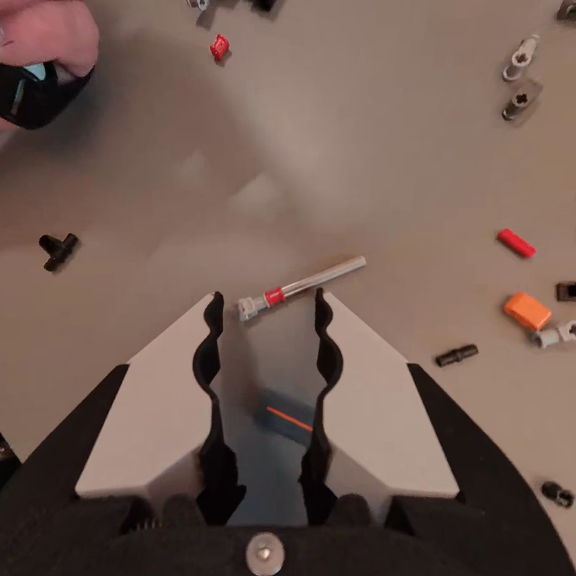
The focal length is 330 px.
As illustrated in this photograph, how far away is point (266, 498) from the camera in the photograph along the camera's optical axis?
14.1 centimetres

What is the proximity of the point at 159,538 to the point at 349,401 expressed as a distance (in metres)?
0.049

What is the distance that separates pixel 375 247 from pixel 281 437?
98 mm

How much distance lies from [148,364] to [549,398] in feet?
0.509

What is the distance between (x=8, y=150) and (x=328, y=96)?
18.7 centimetres

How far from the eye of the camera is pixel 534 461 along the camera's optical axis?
0.133 m

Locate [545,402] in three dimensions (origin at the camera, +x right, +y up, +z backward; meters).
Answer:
(0.104, -0.048, -0.137)

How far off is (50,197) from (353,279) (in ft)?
0.575

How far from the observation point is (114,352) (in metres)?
0.164

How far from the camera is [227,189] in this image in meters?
0.175

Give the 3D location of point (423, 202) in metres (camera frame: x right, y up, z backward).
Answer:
(0.061, 0.037, -0.161)

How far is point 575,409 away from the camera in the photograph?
135 mm

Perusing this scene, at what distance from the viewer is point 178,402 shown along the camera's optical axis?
0.075 meters

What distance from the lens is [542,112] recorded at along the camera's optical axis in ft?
0.532

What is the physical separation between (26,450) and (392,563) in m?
0.199

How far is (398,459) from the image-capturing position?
65 millimetres

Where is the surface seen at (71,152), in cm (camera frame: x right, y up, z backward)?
(-12.5, 7.5, -19.1)

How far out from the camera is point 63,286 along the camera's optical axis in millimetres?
175
